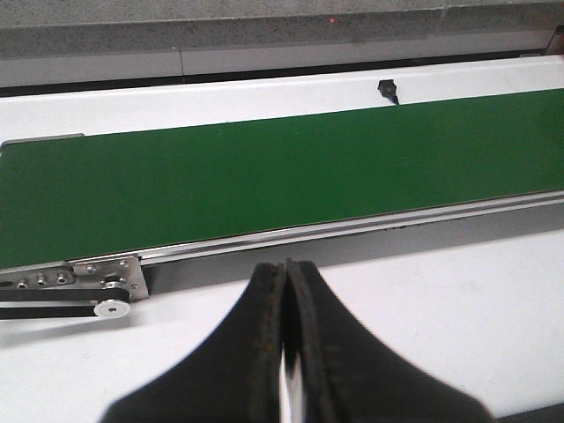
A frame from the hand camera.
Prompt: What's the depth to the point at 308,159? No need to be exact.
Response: About 17 inches.

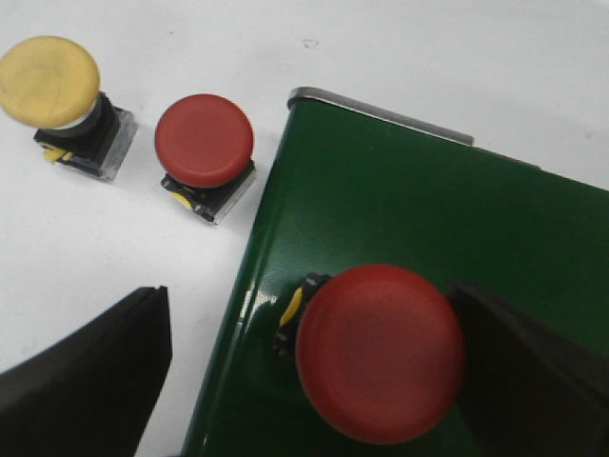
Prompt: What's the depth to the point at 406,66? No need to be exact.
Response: About 11 inches.

